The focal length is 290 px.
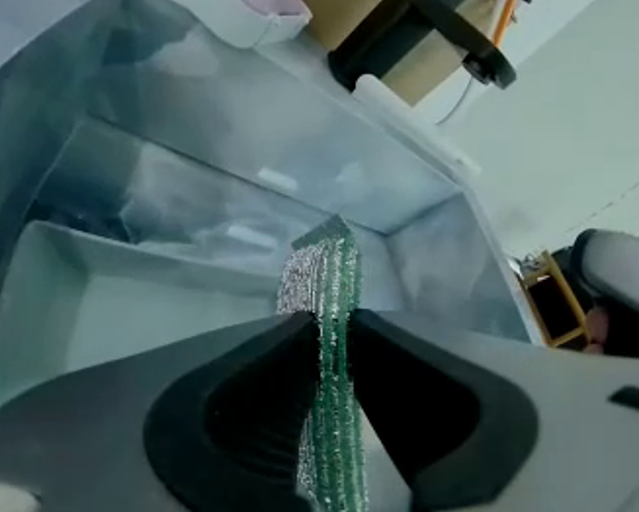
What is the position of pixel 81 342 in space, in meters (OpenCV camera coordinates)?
(-0.136, 0.058, 0.151)

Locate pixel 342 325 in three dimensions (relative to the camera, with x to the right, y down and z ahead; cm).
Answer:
(0.9, 2.6, 11.2)

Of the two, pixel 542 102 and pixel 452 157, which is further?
pixel 542 102

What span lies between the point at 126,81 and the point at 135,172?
2.97 inches

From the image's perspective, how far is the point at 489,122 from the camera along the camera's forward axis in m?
0.67

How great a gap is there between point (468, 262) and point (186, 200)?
1.028 feet

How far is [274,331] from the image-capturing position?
0.312 feet

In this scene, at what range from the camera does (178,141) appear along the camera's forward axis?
0.24 meters

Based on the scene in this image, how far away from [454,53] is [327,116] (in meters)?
0.24

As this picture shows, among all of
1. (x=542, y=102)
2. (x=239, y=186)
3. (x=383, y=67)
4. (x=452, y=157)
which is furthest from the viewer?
(x=542, y=102)

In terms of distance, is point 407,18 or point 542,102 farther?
point 542,102

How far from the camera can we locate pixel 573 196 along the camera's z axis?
1164 mm

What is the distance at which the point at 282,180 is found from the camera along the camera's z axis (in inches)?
11.79

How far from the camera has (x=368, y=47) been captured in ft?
0.70

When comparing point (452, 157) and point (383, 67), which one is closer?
point (383, 67)

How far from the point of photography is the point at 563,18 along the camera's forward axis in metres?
0.26

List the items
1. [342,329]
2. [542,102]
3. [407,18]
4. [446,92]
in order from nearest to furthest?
[342,329] → [407,18] → [446,92] → [542,102]

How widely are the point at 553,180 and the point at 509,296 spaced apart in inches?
42.77

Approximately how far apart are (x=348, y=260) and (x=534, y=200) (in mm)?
1383

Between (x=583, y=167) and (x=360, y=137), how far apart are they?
1.29 m

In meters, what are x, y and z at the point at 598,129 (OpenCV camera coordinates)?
(1.027, -0.383, 0.756)

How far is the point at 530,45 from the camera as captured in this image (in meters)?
0.30

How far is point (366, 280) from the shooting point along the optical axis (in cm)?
36.0
